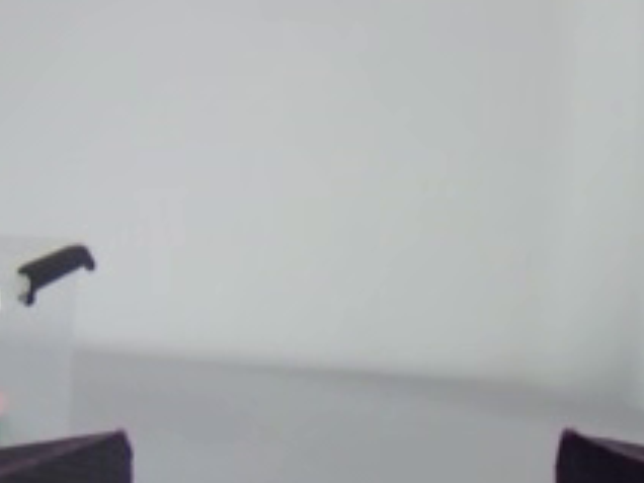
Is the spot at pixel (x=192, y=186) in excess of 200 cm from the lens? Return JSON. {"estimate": false}
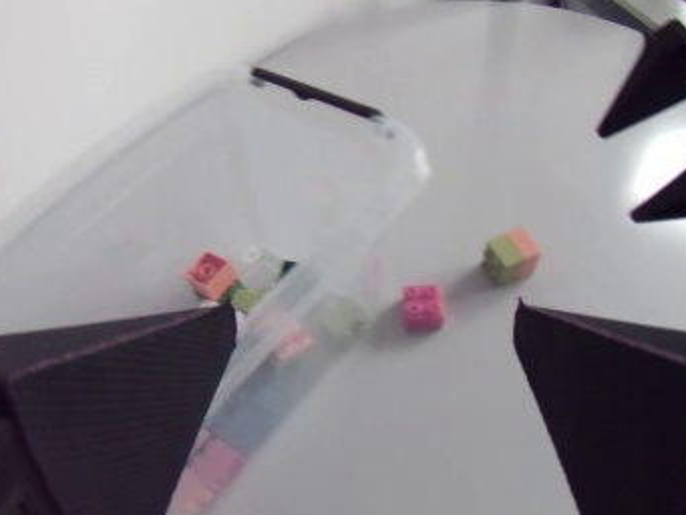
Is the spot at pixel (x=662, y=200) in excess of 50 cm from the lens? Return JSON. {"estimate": false}
